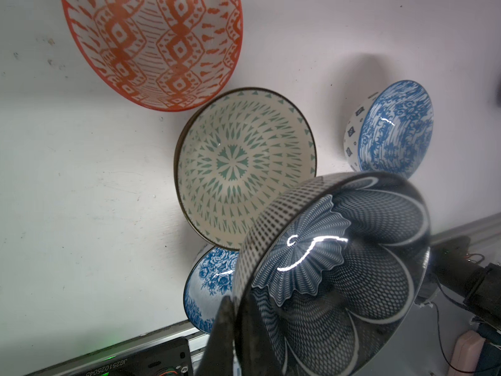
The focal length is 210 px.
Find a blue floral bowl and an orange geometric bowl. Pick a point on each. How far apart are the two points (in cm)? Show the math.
Blue floral bowl: pixel (389, 127), depth: about 28.9 cm
Orange geometric bowl: pixel (161, 49), depth: about 19.1 cm
Offset across the image: about 27.9 cm
Depth offset = 28.9 - 19.1 = 9.8 cm
Distance = sqrt(offset across the image^2 + depth offset^2) = sqrt(27.9^2 + 9.8^2) = 29.6 cm
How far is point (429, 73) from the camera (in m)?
0.314
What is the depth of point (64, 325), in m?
0.233
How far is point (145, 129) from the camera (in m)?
0.210
